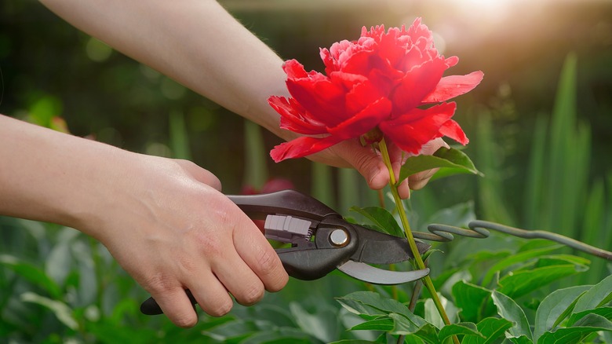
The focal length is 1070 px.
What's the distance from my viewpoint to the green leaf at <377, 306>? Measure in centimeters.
Its depth is about 73.9 cm.
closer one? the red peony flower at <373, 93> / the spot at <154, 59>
The red peony flower at <373, 93> is nearer.
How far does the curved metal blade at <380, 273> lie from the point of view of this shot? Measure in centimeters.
The curved metal blade at <380, 273> sits about 80.4 cm away.
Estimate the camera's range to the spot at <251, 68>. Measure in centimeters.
It's about 93.0 cm away.
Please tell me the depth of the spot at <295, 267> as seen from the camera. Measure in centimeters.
Estimated at 80.4 cm.
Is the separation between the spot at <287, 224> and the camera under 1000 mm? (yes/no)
Yes
